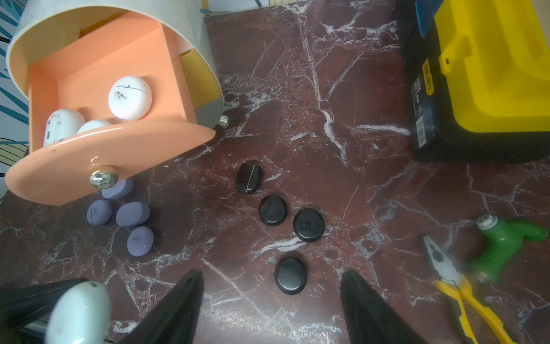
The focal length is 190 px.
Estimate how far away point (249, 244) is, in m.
0.330
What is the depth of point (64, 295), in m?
0.137
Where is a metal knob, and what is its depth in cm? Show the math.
Location: (104, 176)
Endpoints: (104, 165), (104, 188)
Apparent span = 188 − 165 = 23 px
Real span ≈ 2.1 cm
Depth = focal length × real span / apparent span = 190 × 2.1 / 23 = 17.3 cm
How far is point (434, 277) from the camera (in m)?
0.264
